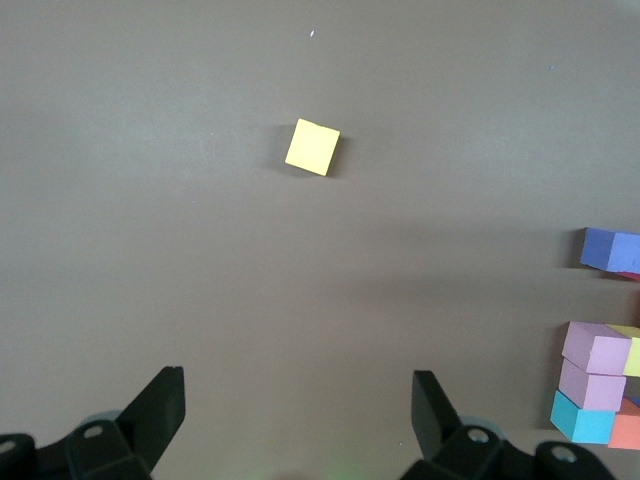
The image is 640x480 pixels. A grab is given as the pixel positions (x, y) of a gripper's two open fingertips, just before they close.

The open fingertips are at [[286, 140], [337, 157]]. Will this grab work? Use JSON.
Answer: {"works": true}

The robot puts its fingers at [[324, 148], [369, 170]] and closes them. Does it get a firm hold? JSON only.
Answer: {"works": false, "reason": "finger_hits_object"}

